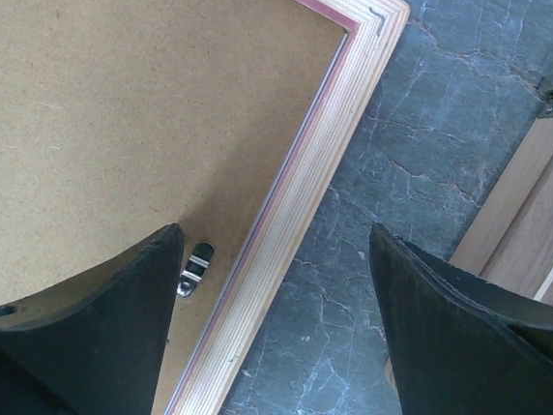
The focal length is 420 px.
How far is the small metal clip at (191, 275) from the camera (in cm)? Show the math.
Real size ~ 2.3 cm
Endpoints: (181, 296), (208, 244)
Size in the image = sqrt((208 - 181)**2 + (296 - 244)**2) = 59 px
Depth = focal length * real size / size in the image = 420 * 2.3 / 59 = 16.4 cm
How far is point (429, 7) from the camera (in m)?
0.168
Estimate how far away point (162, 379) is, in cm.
16.4
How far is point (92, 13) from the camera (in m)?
0.146
